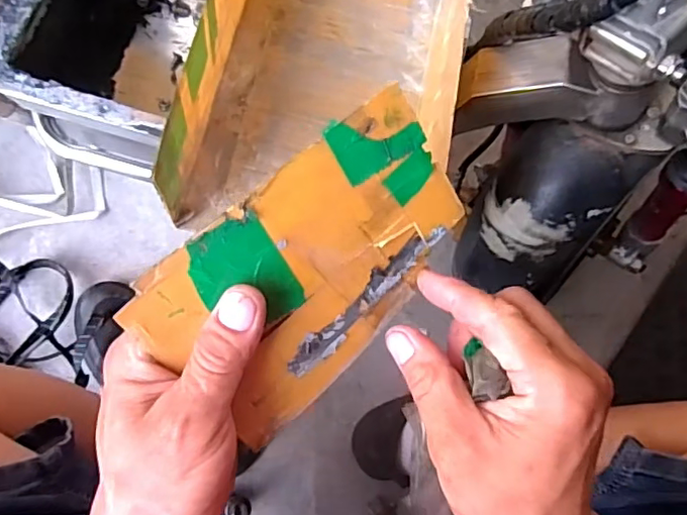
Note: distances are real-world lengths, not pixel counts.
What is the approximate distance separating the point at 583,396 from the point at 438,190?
11.7cm

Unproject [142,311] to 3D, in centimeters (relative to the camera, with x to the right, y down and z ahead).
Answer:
(-9.0, 2.4, 25.7)

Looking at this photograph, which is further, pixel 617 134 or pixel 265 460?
pixel 265 460

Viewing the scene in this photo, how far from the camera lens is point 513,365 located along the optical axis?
0.269 metres

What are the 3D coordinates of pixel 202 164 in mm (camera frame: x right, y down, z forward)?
(-119, -79, 484)

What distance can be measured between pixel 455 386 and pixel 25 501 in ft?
0.879

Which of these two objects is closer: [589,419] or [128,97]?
[589,419]

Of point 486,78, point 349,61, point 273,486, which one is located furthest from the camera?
point 273,486

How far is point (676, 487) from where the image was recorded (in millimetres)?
419

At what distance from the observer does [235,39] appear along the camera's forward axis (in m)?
0.513

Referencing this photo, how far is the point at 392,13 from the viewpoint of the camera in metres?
0.550

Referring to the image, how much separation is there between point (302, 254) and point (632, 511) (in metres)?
0.335

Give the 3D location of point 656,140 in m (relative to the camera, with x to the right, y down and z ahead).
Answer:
(0.252, -0.094, 0.474)

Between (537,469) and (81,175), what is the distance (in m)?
0.662

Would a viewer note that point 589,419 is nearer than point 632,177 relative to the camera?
Yes

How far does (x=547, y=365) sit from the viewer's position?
0.261 m

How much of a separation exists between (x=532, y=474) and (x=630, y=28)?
0.909ft

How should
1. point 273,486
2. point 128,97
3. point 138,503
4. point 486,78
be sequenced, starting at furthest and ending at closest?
point 273,486 > point 128,97 > point 486,78 > point 138,503

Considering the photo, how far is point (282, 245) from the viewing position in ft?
0.880

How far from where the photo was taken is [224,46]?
49.1cm

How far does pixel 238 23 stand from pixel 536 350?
15.65 inches

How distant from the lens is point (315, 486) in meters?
0.745

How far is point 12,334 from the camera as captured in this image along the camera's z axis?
0.713 metres
